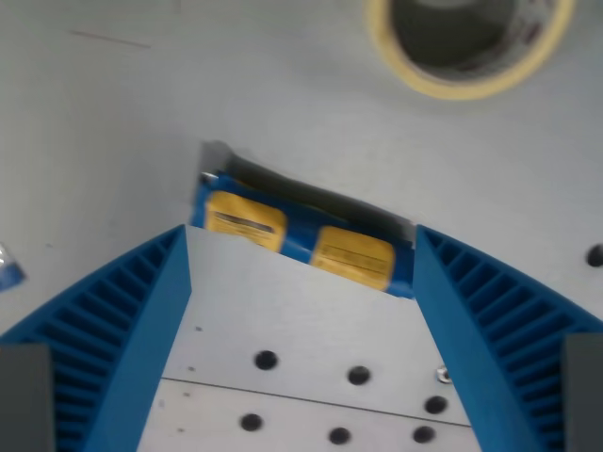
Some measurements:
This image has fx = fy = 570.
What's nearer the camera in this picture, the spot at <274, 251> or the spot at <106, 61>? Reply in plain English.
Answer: The spot at <106, 61>.
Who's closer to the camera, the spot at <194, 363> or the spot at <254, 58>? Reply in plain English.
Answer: It looks like the spot at <254, 58> is nearer.
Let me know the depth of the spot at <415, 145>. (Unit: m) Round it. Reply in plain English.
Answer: Around 0.35m.
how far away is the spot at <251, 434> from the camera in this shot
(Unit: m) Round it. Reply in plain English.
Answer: Looks like 0.45m.
